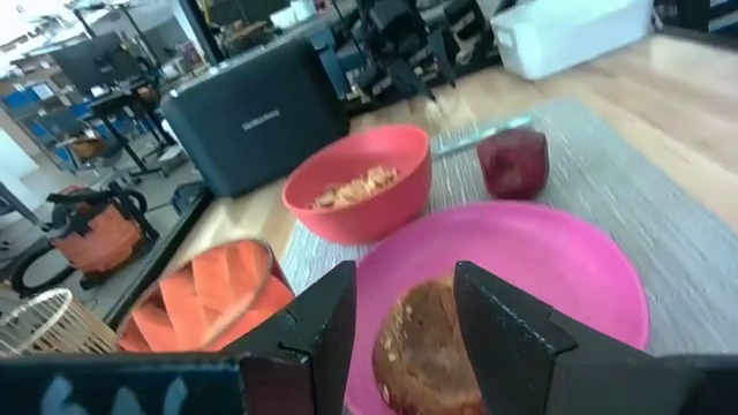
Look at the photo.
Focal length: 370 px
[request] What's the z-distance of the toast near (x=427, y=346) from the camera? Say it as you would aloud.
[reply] twenty-three centimetres
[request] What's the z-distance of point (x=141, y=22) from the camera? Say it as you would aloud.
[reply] four hundred twenty centimetres
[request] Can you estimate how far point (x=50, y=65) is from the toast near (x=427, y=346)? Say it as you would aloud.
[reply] five hundred thirty-three centimetres
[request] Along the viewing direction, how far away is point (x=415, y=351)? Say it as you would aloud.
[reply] twenty-three centimetres
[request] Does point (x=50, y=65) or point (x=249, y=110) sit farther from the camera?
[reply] point (x=50, y=65)
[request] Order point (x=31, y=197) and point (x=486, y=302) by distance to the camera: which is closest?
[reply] point (x=486, y=302)
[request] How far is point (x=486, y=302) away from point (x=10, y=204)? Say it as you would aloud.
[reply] five hundred eighteen centimetres
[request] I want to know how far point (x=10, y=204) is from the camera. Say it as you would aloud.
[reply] three hundred seventy-three centimetres
